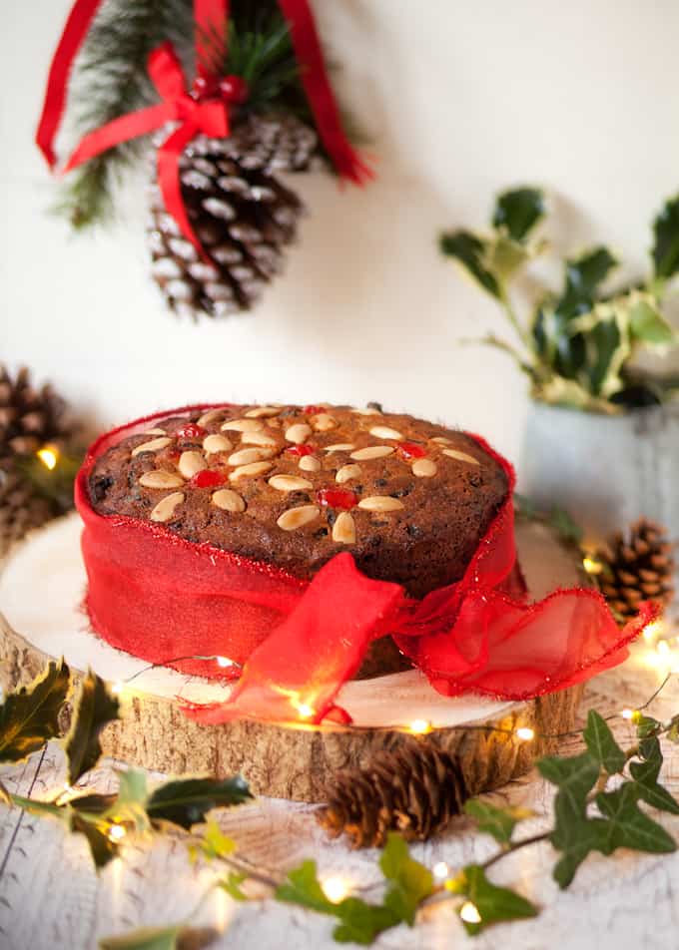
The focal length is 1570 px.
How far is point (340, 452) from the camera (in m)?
0.745
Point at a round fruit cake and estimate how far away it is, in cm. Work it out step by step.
Location: (311, 489)
Edge pixels: (92, 468), (496, 507)
Size in the image = sqrt((496 - 92)^2 + (507 - 468)^2) = 406 px
Physical size: about 18.6 cm
Depth = focal length * physical size / size in the image = 1570 * 18.6 / 406 = 71.9 cm
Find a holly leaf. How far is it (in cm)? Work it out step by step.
Location: (88, 725)
Edge pixels: (73, 784), (99, 678)
Size in the image = sqrt((99 - 73)^2 + (784 - 678)^2) = 109 px
Physical size: about 4.6 cm
Depth = focal length * physical size / size in the image = 1570 * 4.6 / 109 = 66.3 cm
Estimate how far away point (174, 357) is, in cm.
97.2
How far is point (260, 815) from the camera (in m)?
0.679
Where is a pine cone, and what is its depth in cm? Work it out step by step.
Location: (231, 217)
Edge pixels: (181, 314), (281, 117)
Size in the image = sqrt((281 - 181)^2 + (314 - 117)^2) = 221 px
Physical size: about 11.6 cm
Depth = focal length * physical size / size in the image = 1570 * 11.6 / 221 = 82.4 cm
